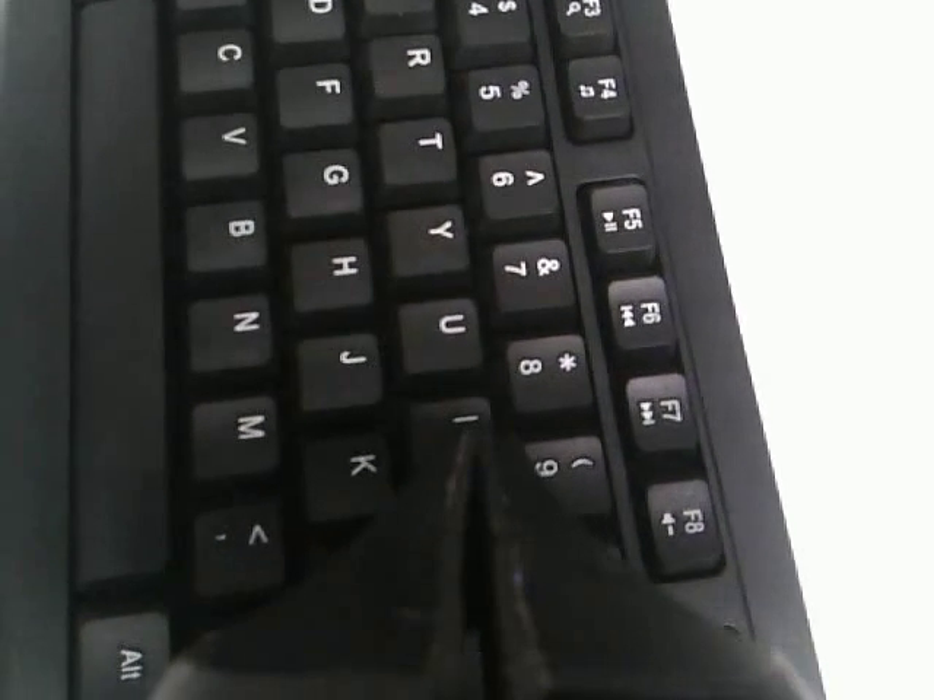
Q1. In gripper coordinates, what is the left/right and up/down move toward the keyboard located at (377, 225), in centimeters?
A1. Left 1.8 cm, then up 4.2 cm

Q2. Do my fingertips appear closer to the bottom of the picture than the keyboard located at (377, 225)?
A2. Yes

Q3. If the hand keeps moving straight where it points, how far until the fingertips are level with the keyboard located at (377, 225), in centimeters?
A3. 3.6 cm

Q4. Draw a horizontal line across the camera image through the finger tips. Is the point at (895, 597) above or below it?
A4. Below

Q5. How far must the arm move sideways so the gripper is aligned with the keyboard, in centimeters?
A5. Left 1.8 cm

